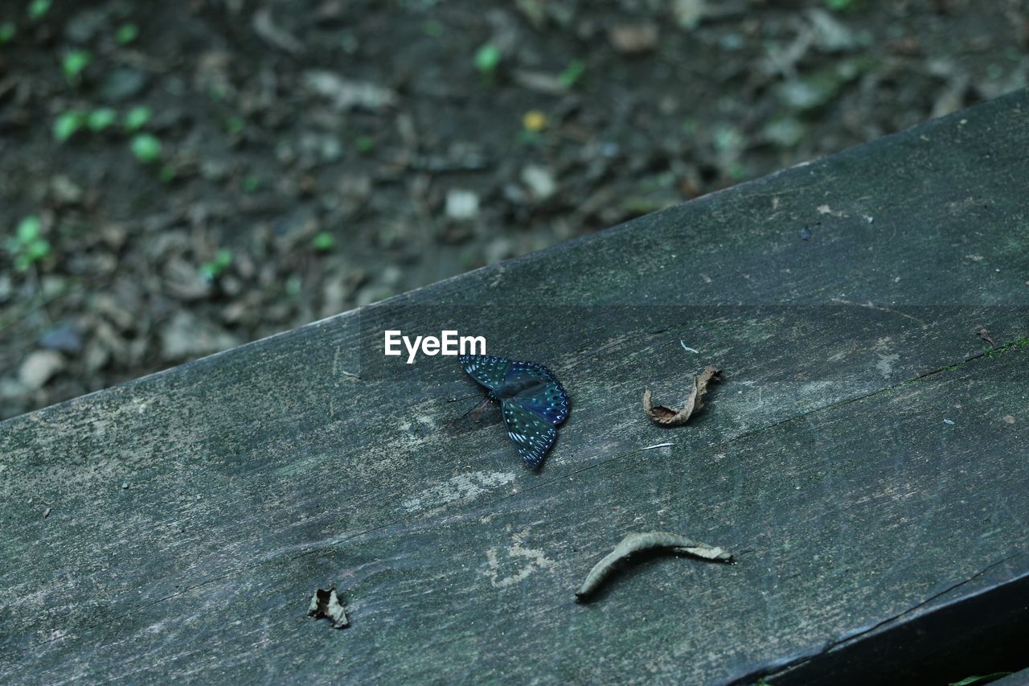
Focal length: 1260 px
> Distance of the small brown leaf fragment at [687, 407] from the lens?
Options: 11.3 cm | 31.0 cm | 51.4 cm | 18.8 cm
51.4 cm
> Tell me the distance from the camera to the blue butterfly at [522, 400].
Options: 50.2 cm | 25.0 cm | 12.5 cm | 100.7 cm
50.2 cm
